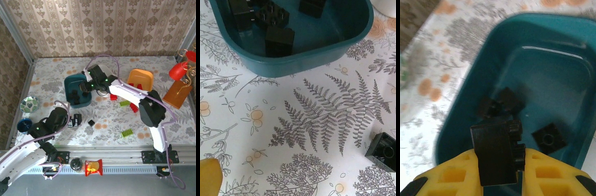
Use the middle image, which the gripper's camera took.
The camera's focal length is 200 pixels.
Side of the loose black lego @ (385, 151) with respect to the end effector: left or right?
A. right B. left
A. right
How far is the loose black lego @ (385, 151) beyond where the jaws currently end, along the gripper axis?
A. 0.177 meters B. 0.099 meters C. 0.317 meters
B. 0.099 meters
